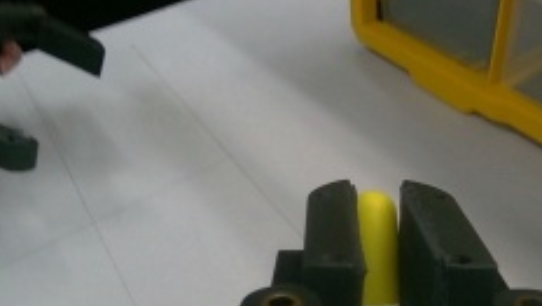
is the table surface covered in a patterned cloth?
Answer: no, it's plain
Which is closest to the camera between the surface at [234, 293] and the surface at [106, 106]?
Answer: Looks like the surface at [234, 293].
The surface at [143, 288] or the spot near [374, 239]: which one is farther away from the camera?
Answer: I think the surface at [143, 288].
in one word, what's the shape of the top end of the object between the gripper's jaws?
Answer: rounded
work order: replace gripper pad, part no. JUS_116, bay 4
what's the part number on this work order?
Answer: the part number is JUS_116.
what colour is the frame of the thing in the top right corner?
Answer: it's yellow.
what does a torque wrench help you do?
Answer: it helps you tighten a bolt to a set amount of torque.
